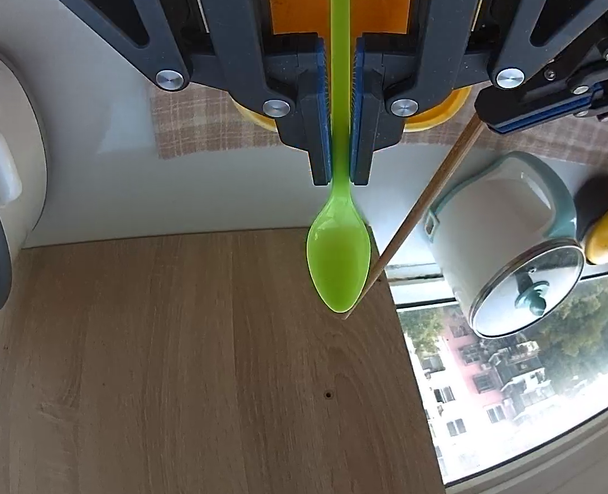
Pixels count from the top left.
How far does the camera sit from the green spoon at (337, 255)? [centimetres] 13.1
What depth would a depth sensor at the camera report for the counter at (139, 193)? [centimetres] 35.8
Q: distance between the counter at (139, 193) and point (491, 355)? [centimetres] 54.2
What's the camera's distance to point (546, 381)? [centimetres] 41.3
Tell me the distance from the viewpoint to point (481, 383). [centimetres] 42.5
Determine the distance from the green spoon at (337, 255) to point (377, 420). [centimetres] 22.1
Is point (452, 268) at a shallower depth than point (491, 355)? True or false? True
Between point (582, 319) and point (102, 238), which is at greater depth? point (582, 319)
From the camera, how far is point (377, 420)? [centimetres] 28.0
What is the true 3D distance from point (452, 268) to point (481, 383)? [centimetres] 19.8
